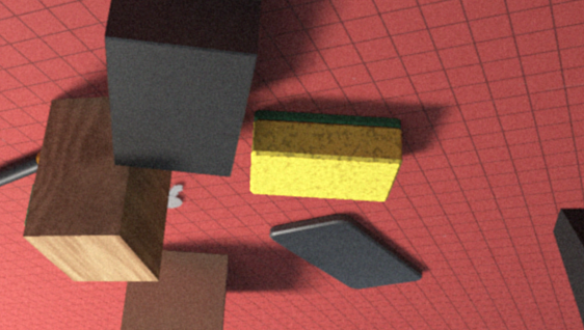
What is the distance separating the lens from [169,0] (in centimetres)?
33.5

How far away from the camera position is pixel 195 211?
23.89 inches

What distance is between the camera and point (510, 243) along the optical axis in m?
0.639

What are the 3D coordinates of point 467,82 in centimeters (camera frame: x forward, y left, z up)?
(43.4, -9.5, 4.5)

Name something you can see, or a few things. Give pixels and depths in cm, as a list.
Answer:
- key (175, 195): 57.6 cm
- sponge (325, 155): 45.5 cm
- block (95, 200): 43.0 cm
- box (181, 58): 33.3 cm
- phone (346, 251): 64.8 cm

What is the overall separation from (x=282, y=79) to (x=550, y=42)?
0.458 ft

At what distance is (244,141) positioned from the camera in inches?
19.82

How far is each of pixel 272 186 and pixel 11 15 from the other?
185mm

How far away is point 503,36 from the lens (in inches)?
15.58

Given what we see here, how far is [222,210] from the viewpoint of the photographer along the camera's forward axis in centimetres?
60.3

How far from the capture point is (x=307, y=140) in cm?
45.9

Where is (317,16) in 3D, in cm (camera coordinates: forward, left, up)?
(38.5, -1.2, 7.2)

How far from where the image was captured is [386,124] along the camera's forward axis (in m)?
0.467

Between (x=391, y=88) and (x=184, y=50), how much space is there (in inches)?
5.98
